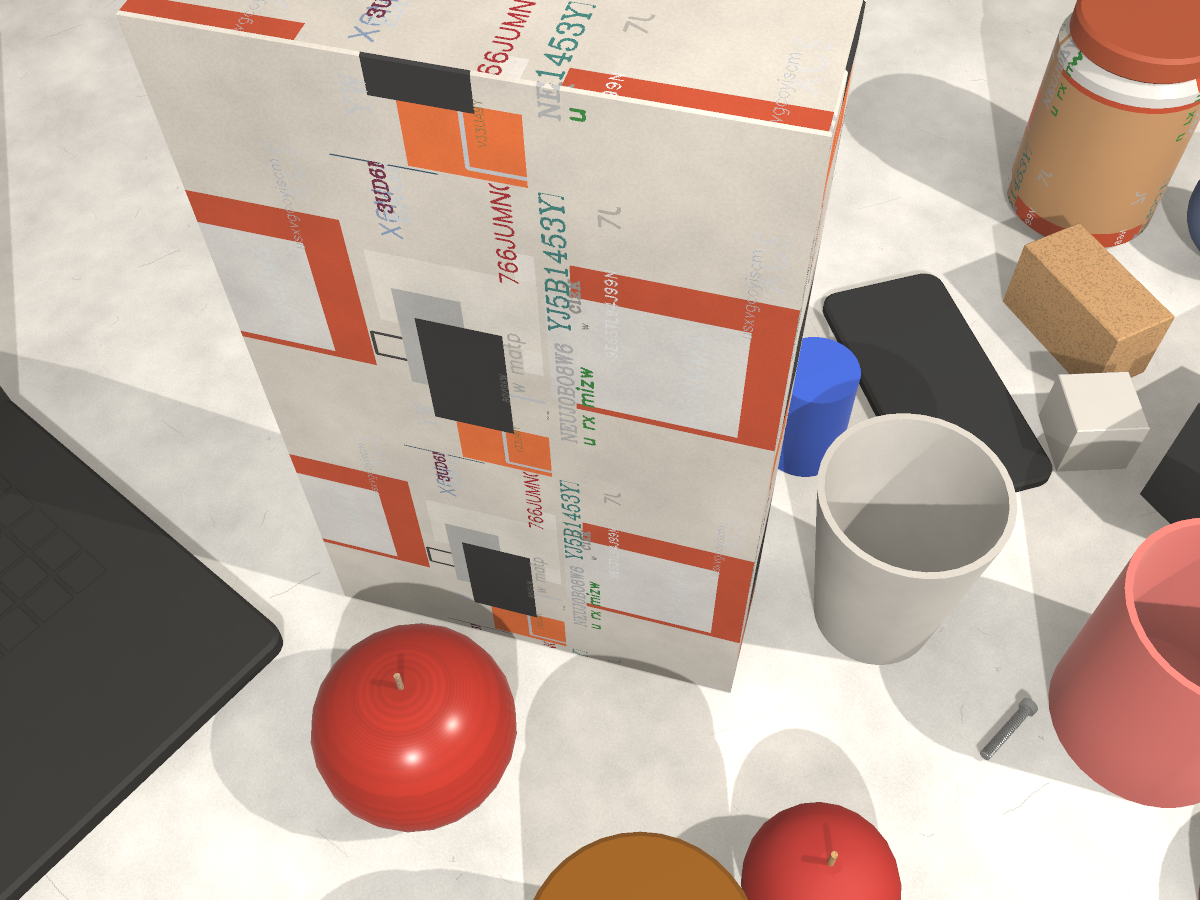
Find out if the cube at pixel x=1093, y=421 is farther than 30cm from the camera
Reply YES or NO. YES.
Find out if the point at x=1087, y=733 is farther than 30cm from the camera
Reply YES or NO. YES.
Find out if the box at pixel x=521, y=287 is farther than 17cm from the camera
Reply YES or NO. YES.
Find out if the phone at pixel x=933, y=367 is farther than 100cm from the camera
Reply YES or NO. NO.
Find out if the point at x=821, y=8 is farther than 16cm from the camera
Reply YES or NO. YES.
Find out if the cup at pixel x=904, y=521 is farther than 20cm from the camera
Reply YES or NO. YES.
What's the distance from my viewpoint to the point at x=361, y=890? About 49.6cm.
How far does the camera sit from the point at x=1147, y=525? Its depth is about 59.1cm.
